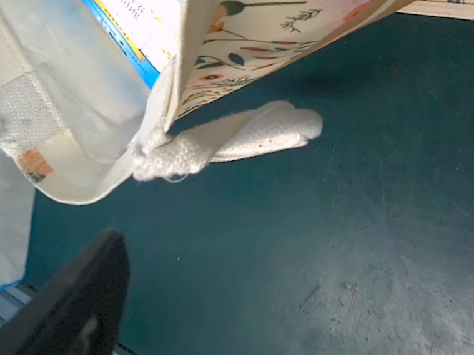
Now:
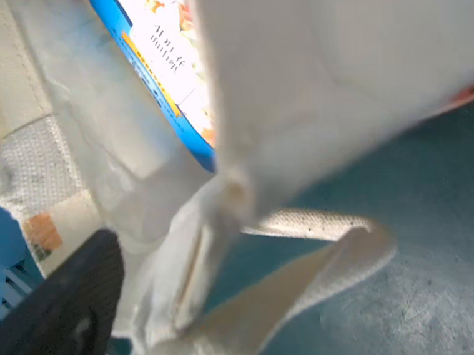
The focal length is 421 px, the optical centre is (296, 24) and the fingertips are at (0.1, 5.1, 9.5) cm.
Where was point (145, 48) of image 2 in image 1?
[111, 3]
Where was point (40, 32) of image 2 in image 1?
[14, 8]
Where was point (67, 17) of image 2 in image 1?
out of view
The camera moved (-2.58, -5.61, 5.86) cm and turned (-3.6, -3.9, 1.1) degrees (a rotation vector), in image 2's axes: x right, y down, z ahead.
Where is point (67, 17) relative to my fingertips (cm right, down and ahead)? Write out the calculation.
Match in image 1: out of view, so can't triangulate
Depth by eye ~ 27.4 cm
Right of the camera = (x - centre x) * depth / focal length = (67 - 296) * 27.4 / 421 = -14.9 cm
Down from the camera = (y - centre y) * depth / focal length = (17 - 24) * 27.4 / 421 = -0.5 cm
Offset = (right, down, depth) - fingertips = (-14.9, -0.5, 27.4) - (0.1, 5.1, 9.5) = (-15.0, -5.6, 17.9) cm
Between the fingers? no
